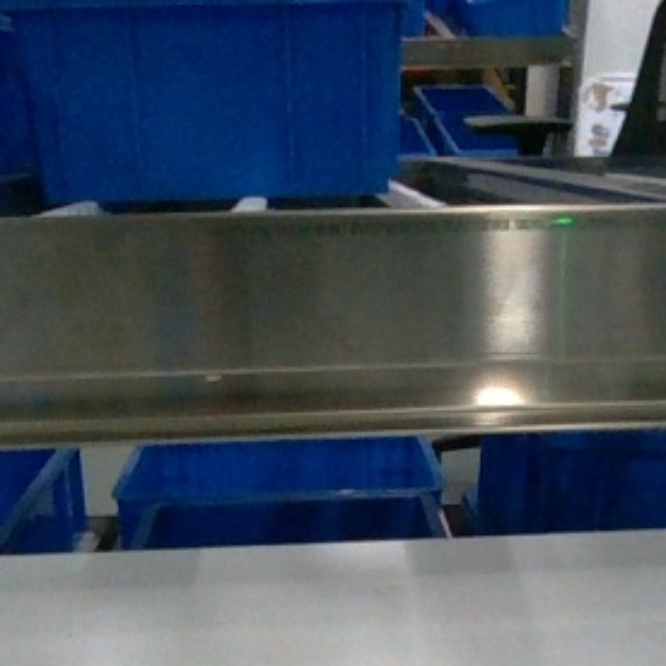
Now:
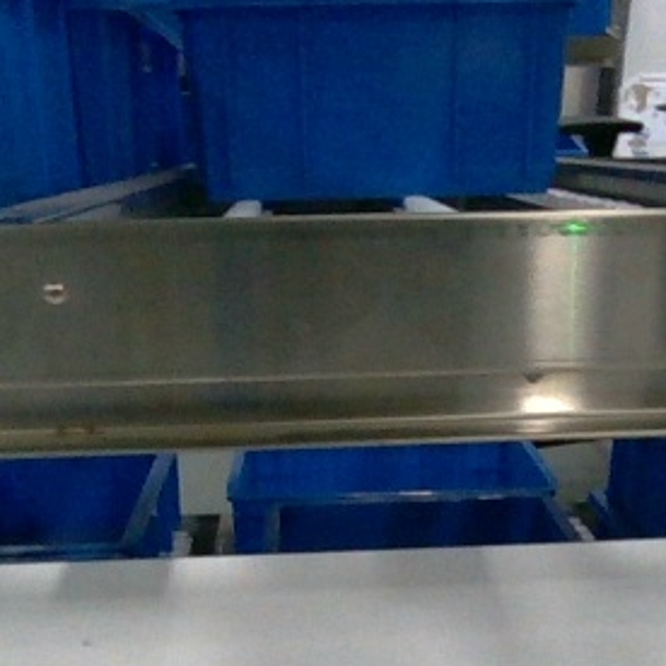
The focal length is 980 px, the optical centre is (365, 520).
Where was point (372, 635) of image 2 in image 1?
[53, 631]
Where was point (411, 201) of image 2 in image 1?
[245, 200]
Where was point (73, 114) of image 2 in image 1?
out of view
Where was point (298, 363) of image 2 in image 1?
out of view
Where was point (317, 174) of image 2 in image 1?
[154, 175]
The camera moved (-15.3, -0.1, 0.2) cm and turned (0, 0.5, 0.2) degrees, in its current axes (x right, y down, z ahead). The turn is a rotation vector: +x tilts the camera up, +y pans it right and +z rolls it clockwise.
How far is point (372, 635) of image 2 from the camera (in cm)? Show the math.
In image 1: (53, 631)
Lens distortion: small
Without the rotation = (53, 631) rotated by (0, -0.5, -0.2) degrees = (44, 632)
Disparity in x = 44 − 372 = -328 px
Pixels from centre = 44 − 365 = -321 px
Depth = (focal length × move right − pixels from centre × move ahead) / disparity = (980 × (-15.3) − (-321) × 0.2) / (-328) = (-14994 − (-64.2)) / (-328) = -14929.8 / (-328) = 45.5 cm
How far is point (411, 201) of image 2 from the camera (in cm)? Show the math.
In image 1: (245, 200)
Lens distortion: small
Without the rotation = (245, 200) rotated by (0, -0.5, -0.2) degrees = (235, 200)
Disparity in x = 235 − 411 = -176 px
Pixels from centre = 235 − 365 = -130 px
Depth = (focal length × move right − pixels from centre × move ahead) / disparity = (980 × (-15.3) − (-130) × 0.2) / (-176) = (-14994 − (-26)) / (-176) = -14968 / (-176) = 85.0 cm
